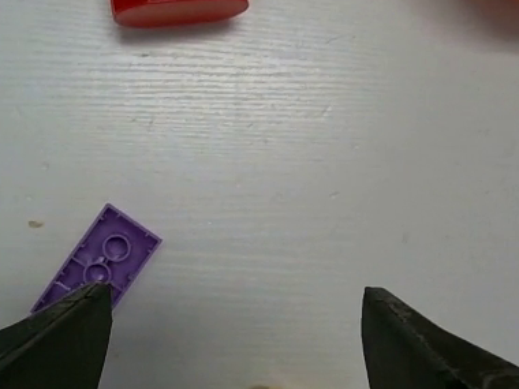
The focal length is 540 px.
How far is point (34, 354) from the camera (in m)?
0.10
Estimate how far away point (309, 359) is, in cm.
30.4
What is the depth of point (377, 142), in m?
0.30
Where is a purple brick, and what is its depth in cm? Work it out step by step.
Location: (116, 247)
Edge pixels: (69, 256), (123, 294)
Span in the image = sqrt((123 - 69)^2 + (294 - 256)^2) = 66 px
Real span: about 3.2 cm
Depth = focal length * real span / span in the image = 540 * 3.2 / 66 = 26.2 cm
